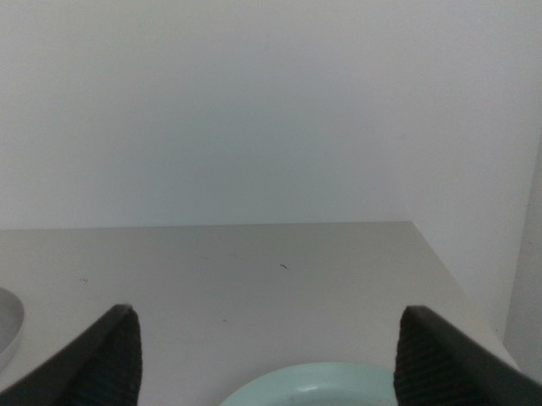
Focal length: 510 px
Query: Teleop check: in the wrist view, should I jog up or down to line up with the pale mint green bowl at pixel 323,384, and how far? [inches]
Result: 7.0 in down
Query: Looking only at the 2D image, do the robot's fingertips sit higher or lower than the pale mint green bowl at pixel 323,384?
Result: higher
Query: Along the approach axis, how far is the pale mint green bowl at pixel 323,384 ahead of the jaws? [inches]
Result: 7.8 in
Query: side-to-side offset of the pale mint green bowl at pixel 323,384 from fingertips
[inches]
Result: 1.9 in right
